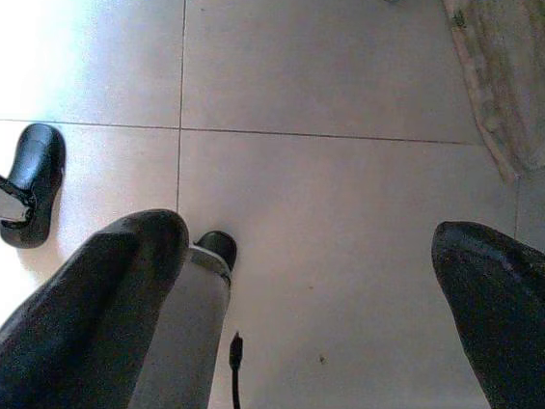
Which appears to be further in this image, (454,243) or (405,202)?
(405,202)

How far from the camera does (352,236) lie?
26.03 inches

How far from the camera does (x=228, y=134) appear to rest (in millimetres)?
637

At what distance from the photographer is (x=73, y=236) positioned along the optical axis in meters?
0.638

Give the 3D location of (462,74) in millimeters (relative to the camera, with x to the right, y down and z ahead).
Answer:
(328, -224, 661)

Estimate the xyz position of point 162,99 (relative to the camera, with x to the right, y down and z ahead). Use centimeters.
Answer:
(-17.7, -16.8, 62.9)

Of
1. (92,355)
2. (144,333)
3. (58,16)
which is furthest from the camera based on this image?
(58,16)

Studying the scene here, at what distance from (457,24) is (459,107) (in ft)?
0.460

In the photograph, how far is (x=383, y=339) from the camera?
680 mm

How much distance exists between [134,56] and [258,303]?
449 millimetres

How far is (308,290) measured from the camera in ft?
2.176

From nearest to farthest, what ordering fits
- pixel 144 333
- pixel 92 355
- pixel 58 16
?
pixel 92 355, pixel 144 333, pixel 58 16

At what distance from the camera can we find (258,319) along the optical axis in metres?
0.662

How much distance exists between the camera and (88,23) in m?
0.616

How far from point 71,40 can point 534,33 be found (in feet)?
2.538

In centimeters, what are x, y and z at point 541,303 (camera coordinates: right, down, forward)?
(4.5, 1.6, 6.4)

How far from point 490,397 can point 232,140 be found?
0.588m

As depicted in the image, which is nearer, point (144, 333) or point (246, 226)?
point (144, 333)

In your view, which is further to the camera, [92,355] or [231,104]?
[231,104]

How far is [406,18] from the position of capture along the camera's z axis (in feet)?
2.117

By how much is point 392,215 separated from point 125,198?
1.455 feet

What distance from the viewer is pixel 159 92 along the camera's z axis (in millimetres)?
628

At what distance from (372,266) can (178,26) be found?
1.668 ft
